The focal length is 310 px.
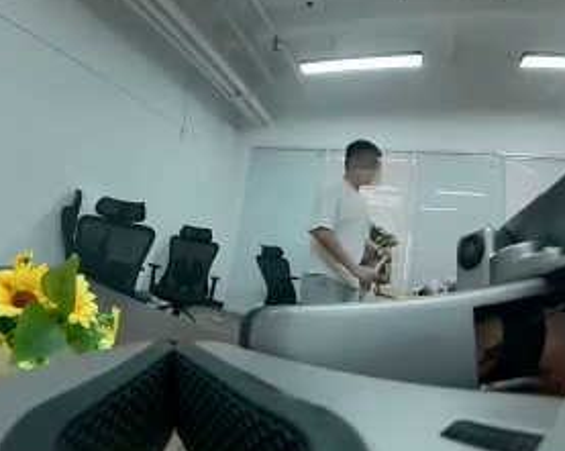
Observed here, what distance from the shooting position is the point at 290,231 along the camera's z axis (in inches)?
153.60

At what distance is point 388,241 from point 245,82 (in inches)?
105.00

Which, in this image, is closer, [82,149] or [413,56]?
[82,149]

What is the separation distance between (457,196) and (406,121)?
1.045 metres

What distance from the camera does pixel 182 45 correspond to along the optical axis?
2.316m

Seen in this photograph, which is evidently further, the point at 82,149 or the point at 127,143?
the point at 127,143

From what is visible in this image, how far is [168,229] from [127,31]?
6.418ft

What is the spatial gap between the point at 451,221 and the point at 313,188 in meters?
1.619

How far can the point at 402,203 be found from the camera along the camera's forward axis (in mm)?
3625

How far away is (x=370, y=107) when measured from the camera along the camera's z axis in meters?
3.816

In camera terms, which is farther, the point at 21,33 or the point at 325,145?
the point at 325,145

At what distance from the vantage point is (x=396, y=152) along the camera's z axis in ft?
12.120

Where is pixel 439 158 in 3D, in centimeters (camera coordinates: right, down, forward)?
(184.8, -72.3, 358.4)

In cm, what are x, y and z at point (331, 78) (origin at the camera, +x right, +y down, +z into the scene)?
(73.2, -191.8, 395.5)

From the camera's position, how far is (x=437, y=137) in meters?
3.603

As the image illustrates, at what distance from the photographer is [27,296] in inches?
10.67

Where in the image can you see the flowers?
(29, 309)

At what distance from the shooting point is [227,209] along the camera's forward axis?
3.893m
